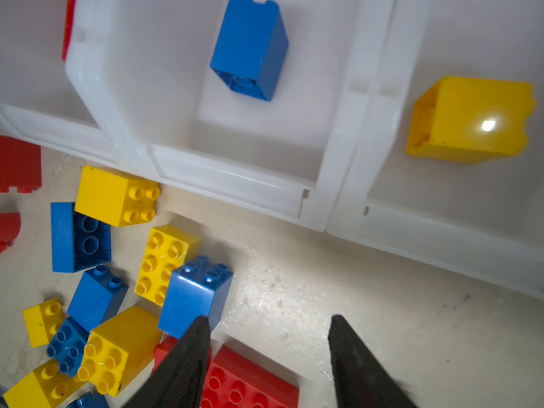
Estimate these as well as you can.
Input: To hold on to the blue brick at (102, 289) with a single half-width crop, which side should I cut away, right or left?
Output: right
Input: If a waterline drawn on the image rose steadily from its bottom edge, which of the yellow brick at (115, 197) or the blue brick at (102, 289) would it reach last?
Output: the yellow brick
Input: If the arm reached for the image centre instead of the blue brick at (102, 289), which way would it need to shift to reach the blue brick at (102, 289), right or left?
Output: left
